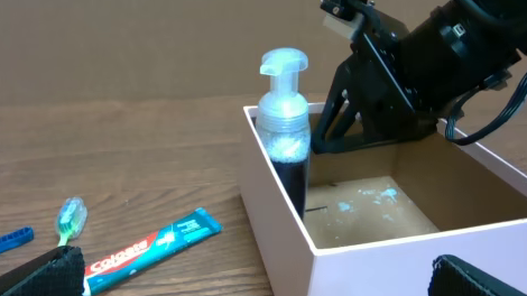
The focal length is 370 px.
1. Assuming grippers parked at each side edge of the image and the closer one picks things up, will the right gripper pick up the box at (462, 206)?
yes
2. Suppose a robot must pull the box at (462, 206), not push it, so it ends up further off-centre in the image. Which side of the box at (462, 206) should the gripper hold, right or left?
right
